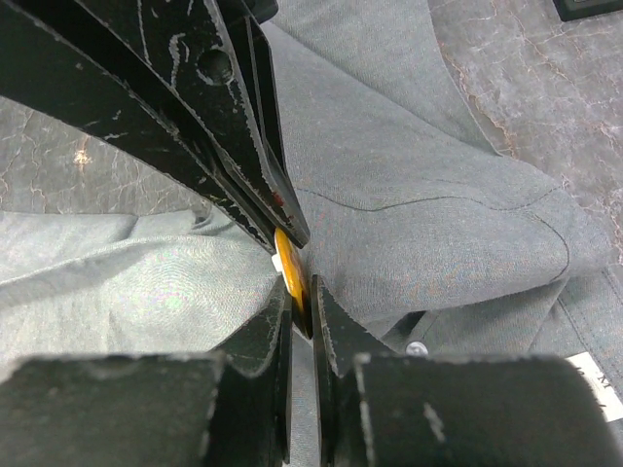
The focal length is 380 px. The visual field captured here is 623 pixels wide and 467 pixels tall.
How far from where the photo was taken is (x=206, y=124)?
0.097 meters

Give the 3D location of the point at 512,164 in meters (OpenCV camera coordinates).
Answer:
(0.112, -0.038, 0.209)

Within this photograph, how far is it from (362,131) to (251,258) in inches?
4.47

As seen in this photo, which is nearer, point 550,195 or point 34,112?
point 550,195

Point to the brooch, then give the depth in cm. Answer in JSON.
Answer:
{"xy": [290, 268], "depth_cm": 13.0}

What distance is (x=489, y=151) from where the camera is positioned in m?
0.237

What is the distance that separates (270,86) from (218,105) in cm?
4.6

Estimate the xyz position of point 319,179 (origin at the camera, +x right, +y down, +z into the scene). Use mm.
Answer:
(5, -30, 209)

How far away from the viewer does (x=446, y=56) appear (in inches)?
10.72

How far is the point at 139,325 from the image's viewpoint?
0.206 m

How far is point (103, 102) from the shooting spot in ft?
0.274

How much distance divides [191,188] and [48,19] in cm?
5.3

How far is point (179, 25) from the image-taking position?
75 millimetres

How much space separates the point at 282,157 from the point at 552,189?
143mm

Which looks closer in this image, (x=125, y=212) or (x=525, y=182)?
(x=525, y=182)

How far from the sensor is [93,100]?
0.270 ft

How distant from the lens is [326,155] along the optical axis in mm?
221
